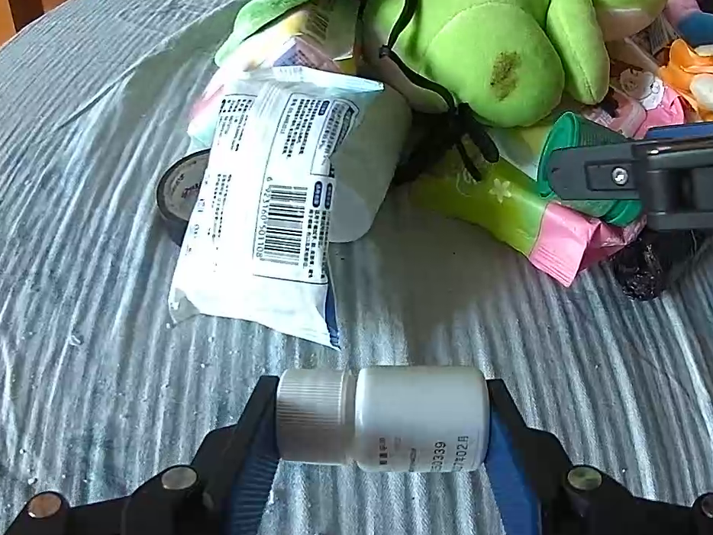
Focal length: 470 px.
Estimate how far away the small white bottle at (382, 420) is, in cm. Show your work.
True size ≈ 2.6 cm
Edges: (382, 365), (382, 472)
Size in pixels = 472 - 365 = 107 px
Distance from the camera = focal length · true size / size in pixels = 470 · 2.6 / 107 = 11.4 cm
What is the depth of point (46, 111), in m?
0.26
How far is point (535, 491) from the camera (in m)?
0.07
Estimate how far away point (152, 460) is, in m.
0.15
